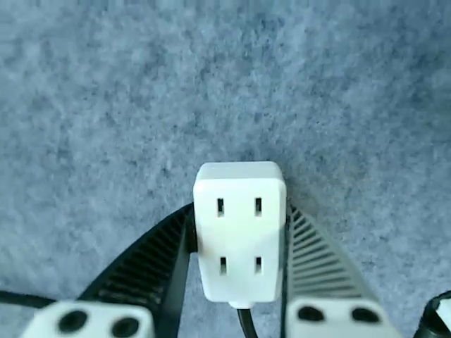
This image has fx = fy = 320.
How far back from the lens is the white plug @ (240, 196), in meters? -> 0.110 meters
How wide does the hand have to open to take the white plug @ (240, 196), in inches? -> 1.2 inches
